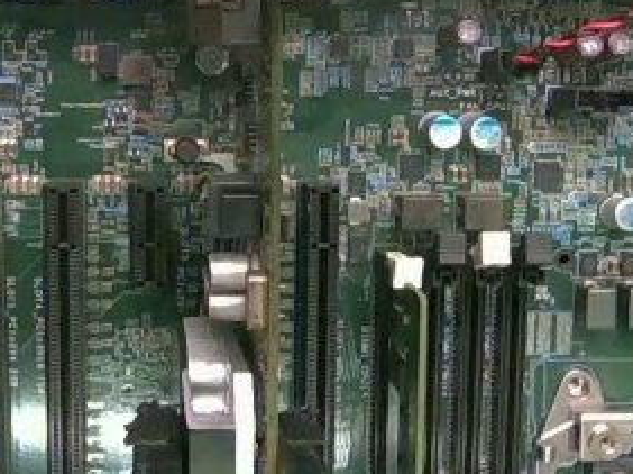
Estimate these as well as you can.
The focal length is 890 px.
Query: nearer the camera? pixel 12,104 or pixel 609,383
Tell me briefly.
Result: pixel 12,104
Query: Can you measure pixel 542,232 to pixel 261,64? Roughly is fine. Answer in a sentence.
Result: It comes to 75 mm.
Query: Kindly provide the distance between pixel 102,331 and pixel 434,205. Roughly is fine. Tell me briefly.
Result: Close to 88 mm.
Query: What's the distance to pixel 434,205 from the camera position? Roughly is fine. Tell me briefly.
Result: About 224 mm.
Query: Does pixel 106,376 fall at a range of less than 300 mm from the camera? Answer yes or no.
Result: Yes
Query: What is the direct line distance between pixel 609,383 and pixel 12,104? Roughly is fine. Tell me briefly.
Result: Around 166 mm, point to point.
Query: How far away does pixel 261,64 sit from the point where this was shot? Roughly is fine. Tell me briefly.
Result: Depth: 207 mm.
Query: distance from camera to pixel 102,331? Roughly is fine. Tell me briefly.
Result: Maybe 218 mm.
